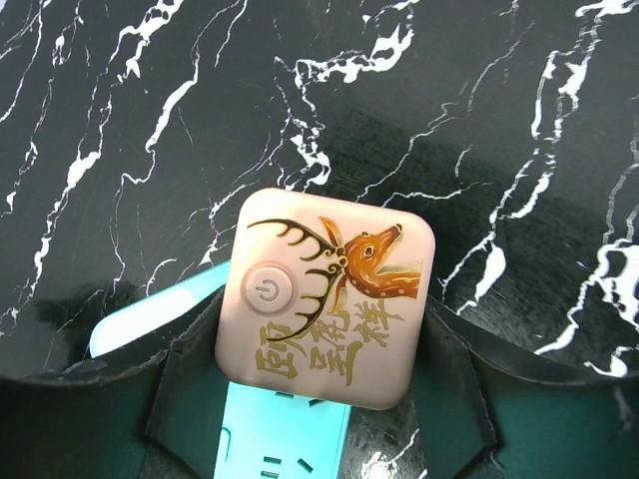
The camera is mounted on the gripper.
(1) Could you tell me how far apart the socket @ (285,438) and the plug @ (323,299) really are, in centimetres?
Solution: About 8.7 centimetres, straight-line.
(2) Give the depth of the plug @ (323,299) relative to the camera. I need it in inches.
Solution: Close to 4.2 inches.
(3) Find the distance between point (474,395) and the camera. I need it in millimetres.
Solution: It's roughly 75 millimetres from the lens.
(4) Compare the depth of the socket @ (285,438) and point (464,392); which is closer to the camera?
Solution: It looks like point (464,392) is nearer.
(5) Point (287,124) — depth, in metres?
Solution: That's 0.213 metres.
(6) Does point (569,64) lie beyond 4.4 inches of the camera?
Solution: yes
